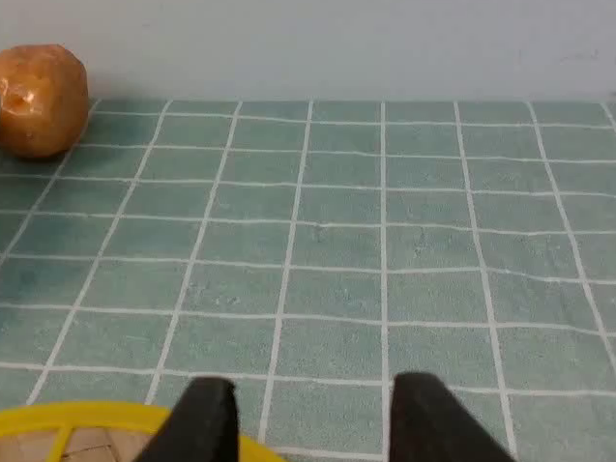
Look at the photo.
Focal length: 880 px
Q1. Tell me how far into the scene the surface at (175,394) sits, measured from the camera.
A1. The surface at (175,394) sits about 359 mm away.

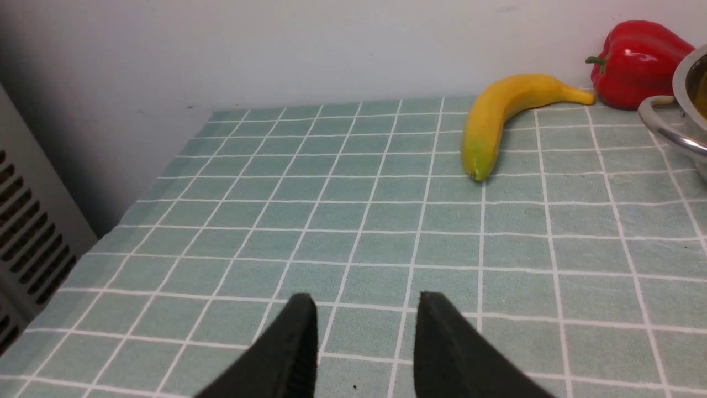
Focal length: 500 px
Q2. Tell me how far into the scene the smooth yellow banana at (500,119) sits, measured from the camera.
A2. The smooth yellow banana at (500,119) sits about 436 mm away.

